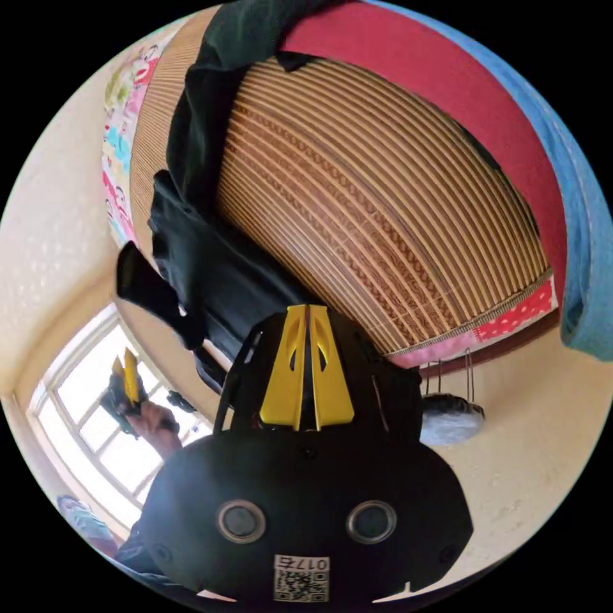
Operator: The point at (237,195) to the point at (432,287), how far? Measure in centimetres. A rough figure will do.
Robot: About 26cm apart.
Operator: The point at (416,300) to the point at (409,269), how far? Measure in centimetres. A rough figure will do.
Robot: About 4cm apart.
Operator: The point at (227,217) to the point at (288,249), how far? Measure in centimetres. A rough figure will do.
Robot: About 12cm apart.
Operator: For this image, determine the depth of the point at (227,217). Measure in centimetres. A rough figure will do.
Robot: It's roughly 24cm from the lens.
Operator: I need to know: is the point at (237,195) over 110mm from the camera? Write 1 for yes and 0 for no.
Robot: 1
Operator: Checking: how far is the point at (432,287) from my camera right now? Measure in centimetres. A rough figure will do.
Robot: Roughly 15cm from the viewpoint.
